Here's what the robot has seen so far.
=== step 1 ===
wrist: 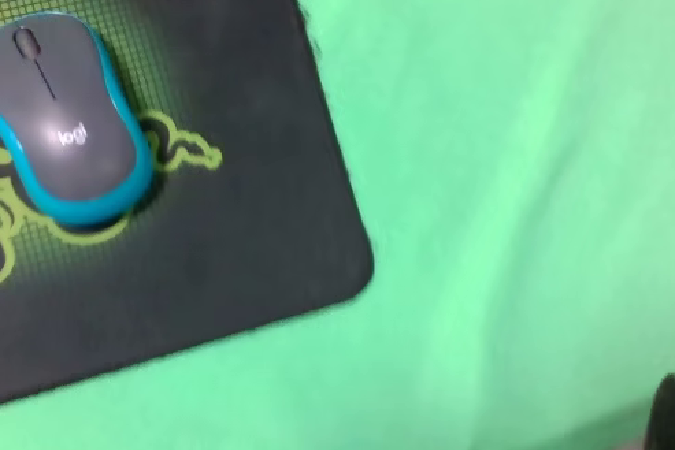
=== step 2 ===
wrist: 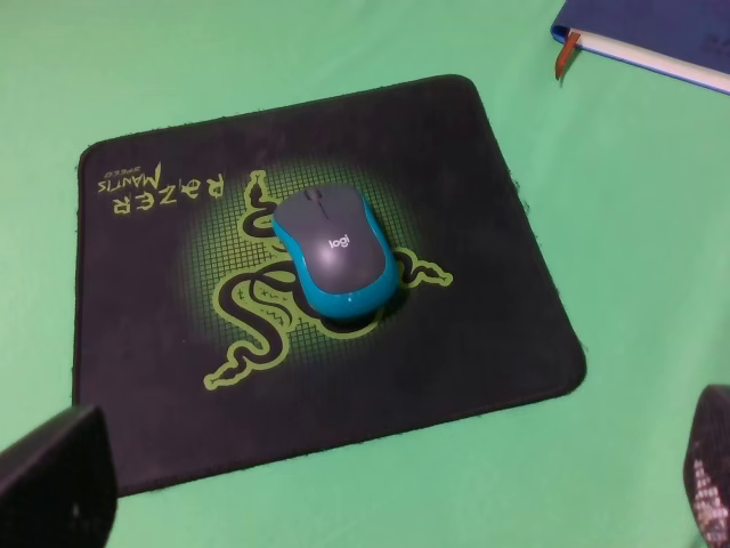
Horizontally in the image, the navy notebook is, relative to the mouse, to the right.
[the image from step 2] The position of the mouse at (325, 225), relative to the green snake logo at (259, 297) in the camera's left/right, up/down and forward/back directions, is 3.9 cm to the right, 3.9 cm up and 1.8 cm back.
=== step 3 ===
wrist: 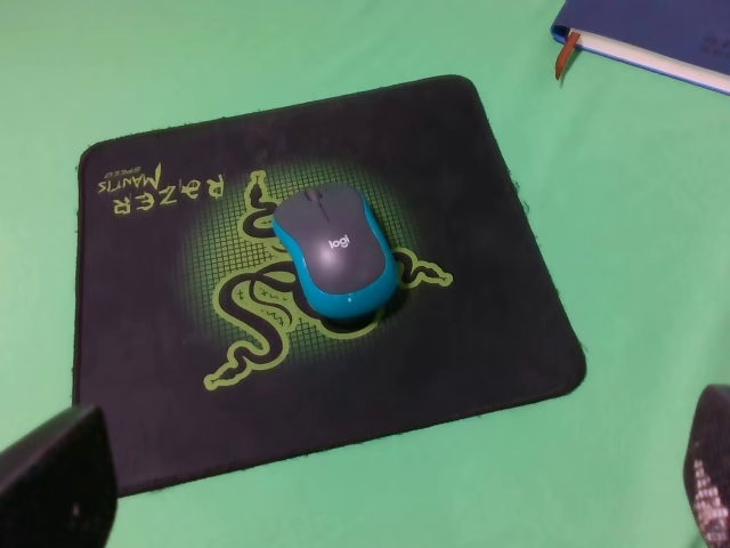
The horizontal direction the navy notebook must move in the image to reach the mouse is left.
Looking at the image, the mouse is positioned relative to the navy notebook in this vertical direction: down.
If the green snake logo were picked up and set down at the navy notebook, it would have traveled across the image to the right.
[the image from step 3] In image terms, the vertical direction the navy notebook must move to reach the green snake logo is down.
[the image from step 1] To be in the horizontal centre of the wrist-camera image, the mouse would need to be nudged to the right.
